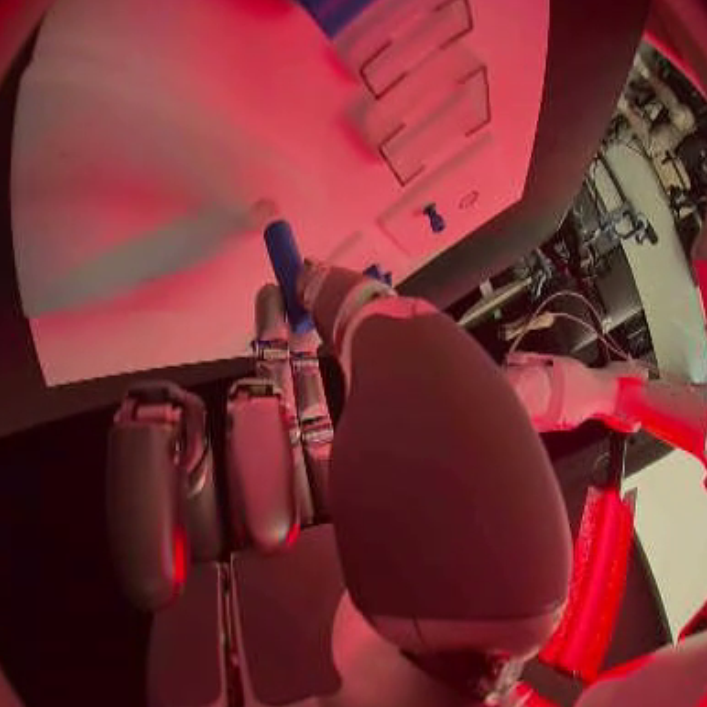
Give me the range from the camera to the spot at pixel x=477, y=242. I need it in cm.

35.4 cm

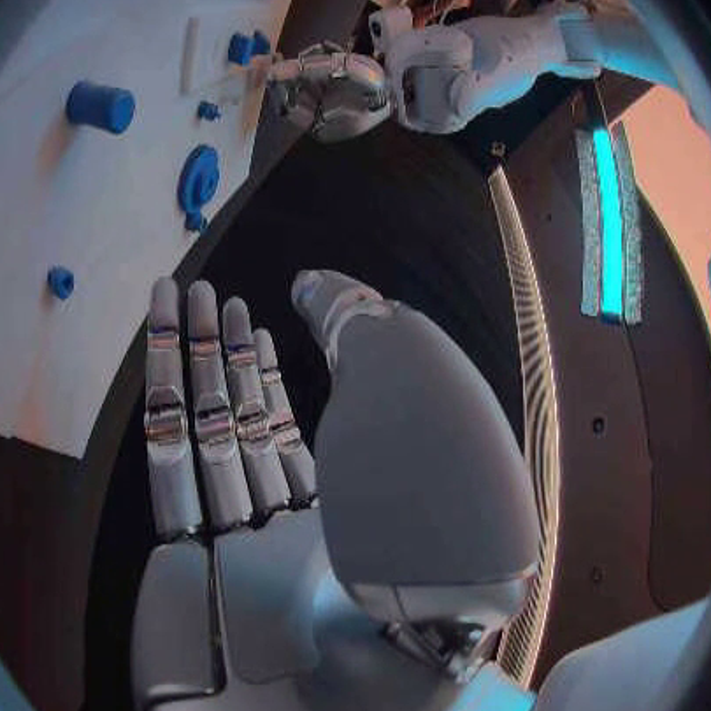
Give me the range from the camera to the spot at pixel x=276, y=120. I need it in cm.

32.3 cm

